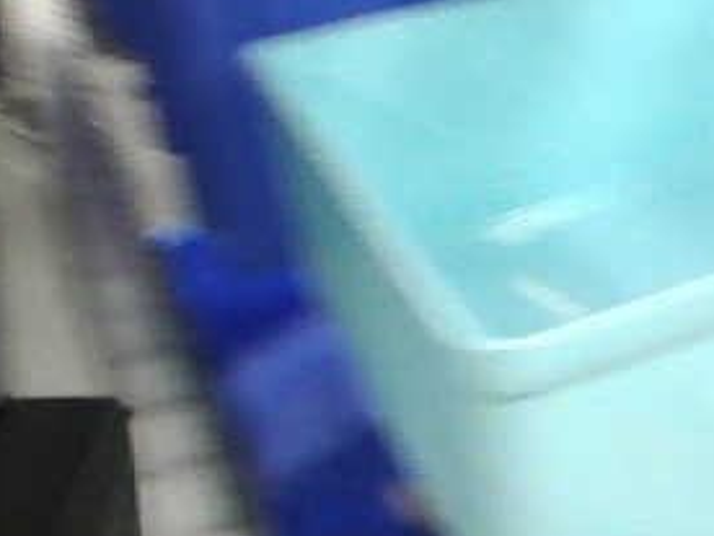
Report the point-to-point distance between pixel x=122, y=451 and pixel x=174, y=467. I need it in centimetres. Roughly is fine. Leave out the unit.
35
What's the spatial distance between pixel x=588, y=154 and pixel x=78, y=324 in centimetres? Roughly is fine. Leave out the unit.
23
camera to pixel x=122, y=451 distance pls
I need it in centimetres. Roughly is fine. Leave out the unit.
12
